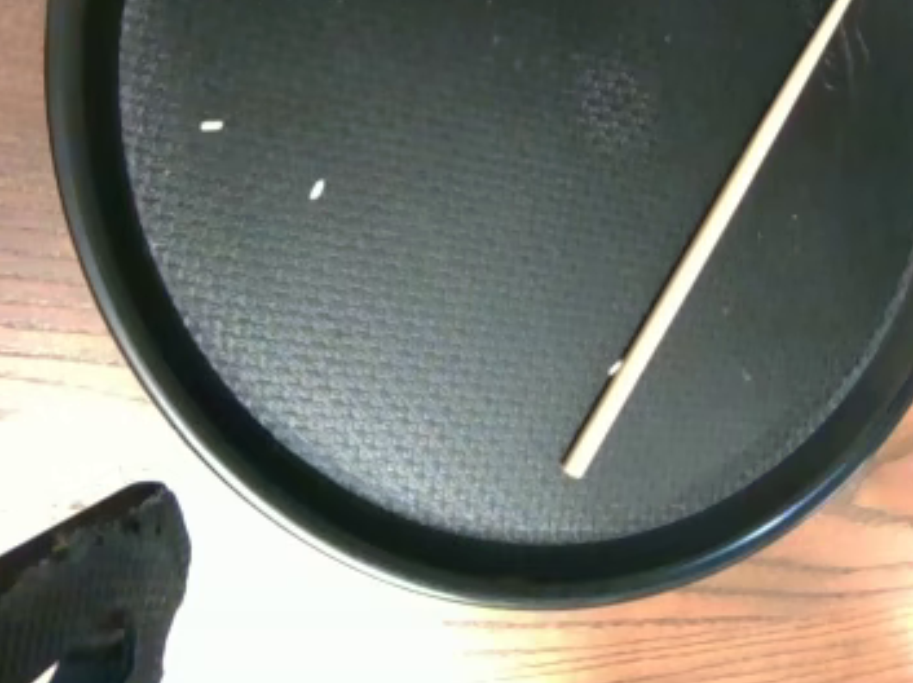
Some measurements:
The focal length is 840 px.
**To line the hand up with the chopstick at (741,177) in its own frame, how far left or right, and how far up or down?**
Right: 6.4 cm and down: 5.9 cm.

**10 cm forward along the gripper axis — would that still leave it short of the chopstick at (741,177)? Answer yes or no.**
Yes.

